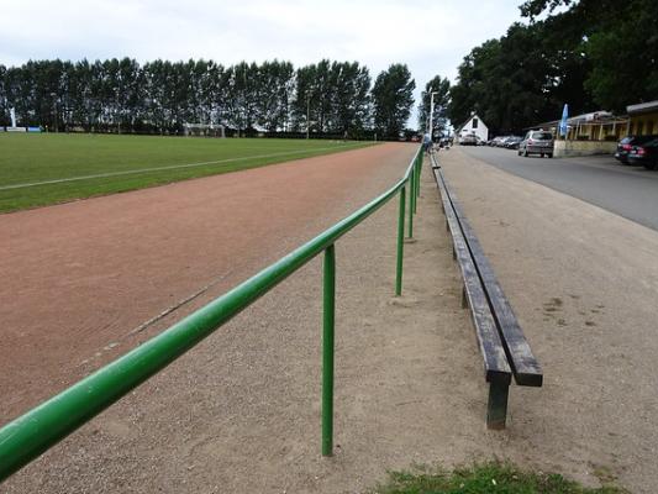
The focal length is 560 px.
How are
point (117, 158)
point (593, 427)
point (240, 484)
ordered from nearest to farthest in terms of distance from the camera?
point (240, 484) → point (593, 427) → point (117, 158)

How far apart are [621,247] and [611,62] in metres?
28.2

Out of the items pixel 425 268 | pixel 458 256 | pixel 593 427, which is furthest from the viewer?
pixel 425 268

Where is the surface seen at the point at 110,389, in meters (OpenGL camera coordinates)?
(-0.44, -0.29, -1.15)

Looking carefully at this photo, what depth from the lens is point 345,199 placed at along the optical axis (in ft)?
41.8

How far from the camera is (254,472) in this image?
8.63 feet

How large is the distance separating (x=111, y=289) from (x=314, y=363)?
2510 mm

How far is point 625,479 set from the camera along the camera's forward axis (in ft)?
8.51

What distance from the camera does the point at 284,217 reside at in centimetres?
989

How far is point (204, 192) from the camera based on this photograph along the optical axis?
13119mm

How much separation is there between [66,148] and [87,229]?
27627mm

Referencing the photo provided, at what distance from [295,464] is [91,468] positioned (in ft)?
3.12

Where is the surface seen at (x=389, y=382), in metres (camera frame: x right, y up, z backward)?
(0.39, -0.87, -3.59)

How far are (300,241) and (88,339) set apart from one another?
390 centimetres

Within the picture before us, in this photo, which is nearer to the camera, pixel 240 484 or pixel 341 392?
pixel 240 484

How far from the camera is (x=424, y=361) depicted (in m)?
3.93

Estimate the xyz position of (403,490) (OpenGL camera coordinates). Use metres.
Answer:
(0.33, -1.09, -2.49)

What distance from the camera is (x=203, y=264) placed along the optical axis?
639 cm

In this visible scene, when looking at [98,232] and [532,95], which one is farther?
[532,95]

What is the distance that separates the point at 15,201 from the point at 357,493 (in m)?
10.3

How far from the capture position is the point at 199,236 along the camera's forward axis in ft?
26.1

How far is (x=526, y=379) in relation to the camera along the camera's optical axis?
109 inches
